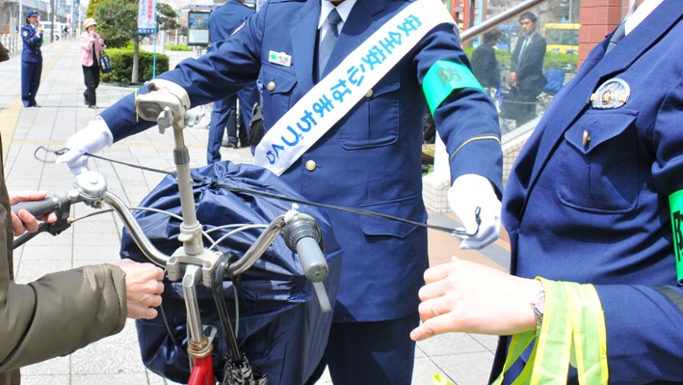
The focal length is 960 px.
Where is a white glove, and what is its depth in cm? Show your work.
Pixel: (471, 203)
Edge pixels: (466, 173), (485, 245)
Span in the image = √((485 − 466)² + (245 − 173)²) = 74 px
Actual span ≈ 16.7 cm
Depth = focal length × actual span / span in the image = 960 × 16.7 / 74 = 216.6 cm
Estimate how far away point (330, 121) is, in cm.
261.0
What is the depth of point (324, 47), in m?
2.778
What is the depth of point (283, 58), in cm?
280.3
